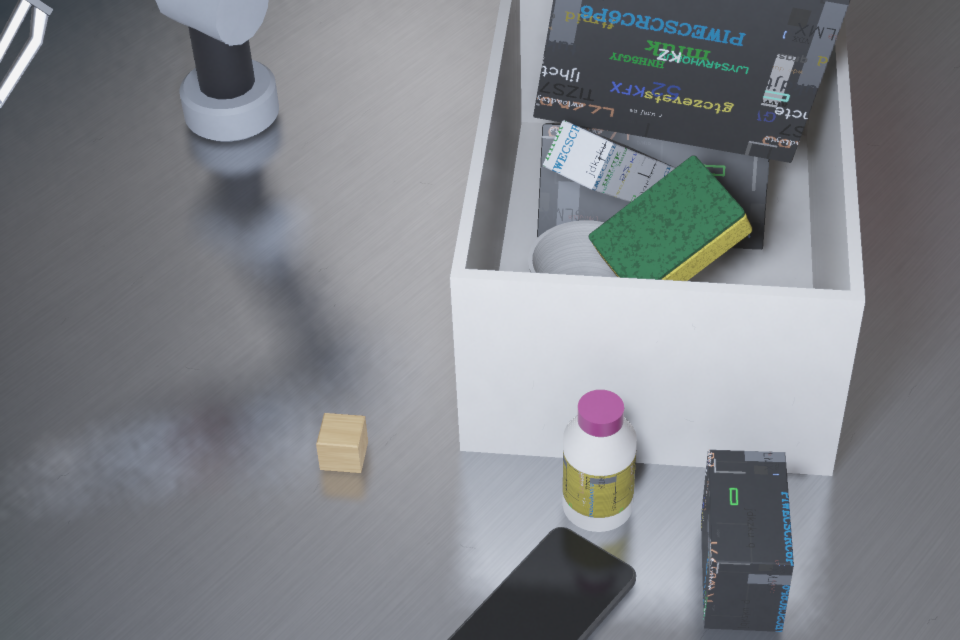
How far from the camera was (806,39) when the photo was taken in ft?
3.682

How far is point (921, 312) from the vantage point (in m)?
1.261

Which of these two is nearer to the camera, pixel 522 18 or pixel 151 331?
pixel 151 331

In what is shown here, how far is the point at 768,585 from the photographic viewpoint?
40.43 inches

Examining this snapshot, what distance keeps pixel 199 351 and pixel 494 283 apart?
30.1 centimetres

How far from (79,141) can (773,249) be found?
601mm

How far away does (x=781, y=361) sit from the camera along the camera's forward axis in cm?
107.7

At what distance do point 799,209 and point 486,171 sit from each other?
1.027ft

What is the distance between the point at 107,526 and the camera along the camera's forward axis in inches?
44.82

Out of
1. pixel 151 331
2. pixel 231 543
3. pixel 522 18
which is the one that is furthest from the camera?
pixel 522 18

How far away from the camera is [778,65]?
1.144 meters

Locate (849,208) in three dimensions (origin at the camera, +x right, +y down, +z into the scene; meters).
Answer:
(0.243, -0.073, 1.092)

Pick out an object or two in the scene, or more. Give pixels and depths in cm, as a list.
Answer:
- box (746, 540): 102.4 cm

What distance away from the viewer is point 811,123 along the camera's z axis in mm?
1372

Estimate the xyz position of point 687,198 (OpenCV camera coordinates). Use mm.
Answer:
(143, -84, 1147)

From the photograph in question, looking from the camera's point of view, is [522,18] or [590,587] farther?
[522,18]

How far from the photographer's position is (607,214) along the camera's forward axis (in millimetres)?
1288

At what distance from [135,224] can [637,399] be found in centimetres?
47.5
